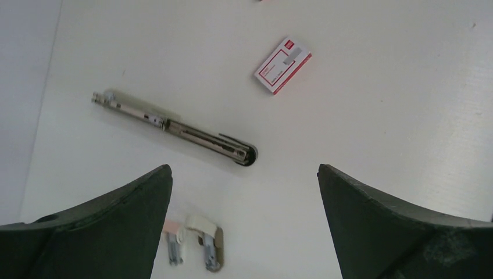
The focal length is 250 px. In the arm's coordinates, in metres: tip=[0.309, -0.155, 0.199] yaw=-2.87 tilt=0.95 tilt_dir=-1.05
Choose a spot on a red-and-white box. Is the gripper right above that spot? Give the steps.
Red-and-white box: pixel (290, 56)
Spot straight below the gripper: (294, 158)
Error right in the image ≈ -0.004 m
Error up in the image ≈ 0.133 m
Image right, in the arm's axes = (cos(yaw), sin(yaw)) = (cos(-2.87), sin(-2.87)) = (-0.963, -0.268)
Image up, in the arm's axes = (-sin(yaw), cos(yaw)) = (0.268, -0.963)
Move = error right × image right + error up × image up = -0.004 × (-0.963, -0.268) + 0.133 × (0.268, -0.963) = (0.039, -0.127) m
New position = tip + move = (0.309, -0.155) + (0.039, -0.127) = (0.348, -0.282) m
Distance to move = √(0.039² + (-0.127)²) = 0.133 m
Lined up (within 0.02 m)? 0.133 ≥ 0.02, so no
